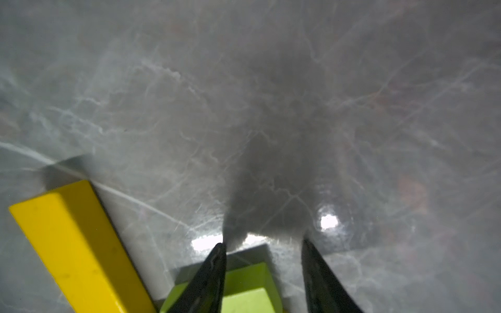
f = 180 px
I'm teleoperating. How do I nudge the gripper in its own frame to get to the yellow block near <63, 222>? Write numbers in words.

left by nine centimetres, up by two centimetres and back by zero centimetres

